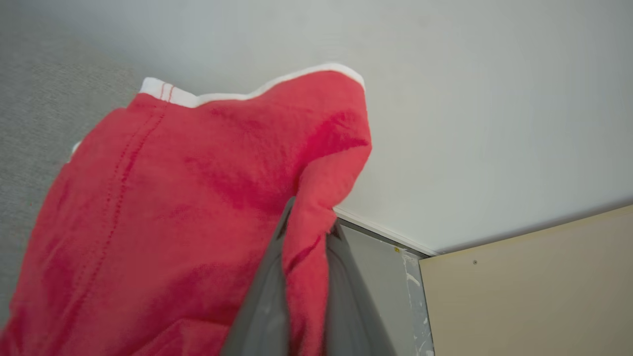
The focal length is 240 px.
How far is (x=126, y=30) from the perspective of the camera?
314 millimetres

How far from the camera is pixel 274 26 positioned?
30.3cm

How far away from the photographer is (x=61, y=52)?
209mm

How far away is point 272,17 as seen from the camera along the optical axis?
294mm

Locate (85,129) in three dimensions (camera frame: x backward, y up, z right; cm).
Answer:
(-19.2, 5.6, -19.2)

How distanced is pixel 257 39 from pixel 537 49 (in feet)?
1.18

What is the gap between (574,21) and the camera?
0.26 meters

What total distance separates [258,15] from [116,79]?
180mm

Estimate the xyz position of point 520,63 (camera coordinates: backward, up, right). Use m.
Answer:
(-0.302, 0.176, 0.269)

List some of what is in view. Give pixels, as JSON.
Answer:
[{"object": "red garment", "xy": [198, 187]}]

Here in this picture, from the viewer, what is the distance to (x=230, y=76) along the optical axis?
368 mm

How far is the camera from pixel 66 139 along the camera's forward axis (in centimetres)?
18.0

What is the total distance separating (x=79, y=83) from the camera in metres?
0.21

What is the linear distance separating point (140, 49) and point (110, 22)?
0.04 m
